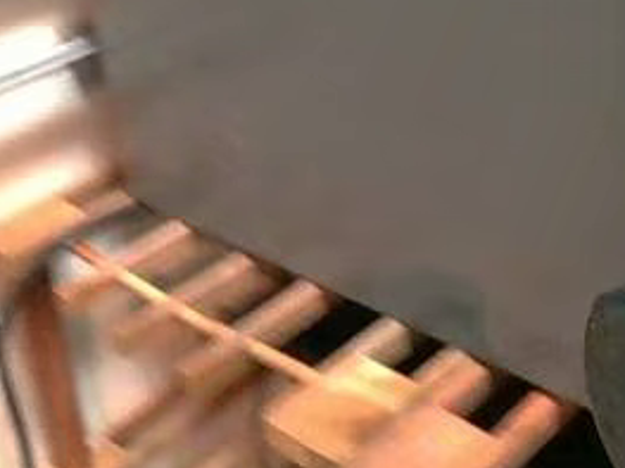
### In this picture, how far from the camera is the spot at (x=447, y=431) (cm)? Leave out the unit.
35.6

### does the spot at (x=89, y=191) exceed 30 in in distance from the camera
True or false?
false

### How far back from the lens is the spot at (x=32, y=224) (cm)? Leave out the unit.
49.1

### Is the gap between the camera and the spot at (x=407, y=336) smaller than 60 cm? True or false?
true

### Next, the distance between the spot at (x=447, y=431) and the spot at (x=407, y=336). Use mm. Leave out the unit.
58

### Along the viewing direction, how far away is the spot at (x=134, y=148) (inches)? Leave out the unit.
19.2

